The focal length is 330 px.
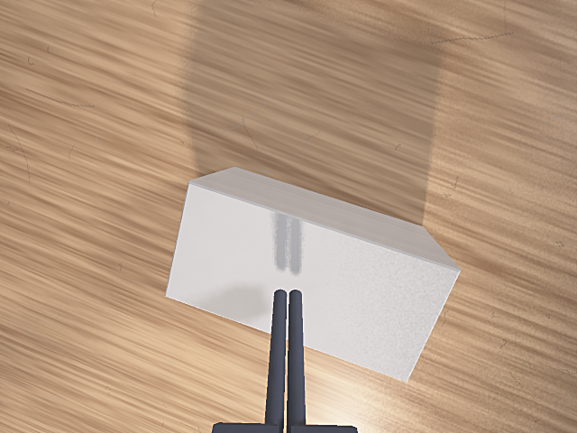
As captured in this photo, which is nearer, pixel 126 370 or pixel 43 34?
pixel 43 34

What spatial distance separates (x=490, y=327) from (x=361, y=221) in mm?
103

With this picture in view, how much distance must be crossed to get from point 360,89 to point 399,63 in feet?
0.068

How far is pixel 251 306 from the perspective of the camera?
0.431 feet

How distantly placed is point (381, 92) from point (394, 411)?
0.600ft

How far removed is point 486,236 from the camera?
167 millimetres

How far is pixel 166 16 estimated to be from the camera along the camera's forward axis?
166mm

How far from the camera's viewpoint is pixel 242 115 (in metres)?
0.171

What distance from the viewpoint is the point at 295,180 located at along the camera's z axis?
17.6 cm

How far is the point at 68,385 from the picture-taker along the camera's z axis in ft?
0.772

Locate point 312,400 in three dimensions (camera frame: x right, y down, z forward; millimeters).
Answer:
(15, 115, 207)

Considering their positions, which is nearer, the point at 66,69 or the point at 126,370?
the point at 66,69

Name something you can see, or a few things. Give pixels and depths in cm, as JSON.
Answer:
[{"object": "block", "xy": [319, 253], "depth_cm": 12.2}]

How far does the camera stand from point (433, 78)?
154 mm

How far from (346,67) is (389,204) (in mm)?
71

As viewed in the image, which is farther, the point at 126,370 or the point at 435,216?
the point at 126,370

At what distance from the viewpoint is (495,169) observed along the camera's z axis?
15.9 cm

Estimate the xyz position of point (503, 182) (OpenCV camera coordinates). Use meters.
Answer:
(0.104, -0.016, 0.160)
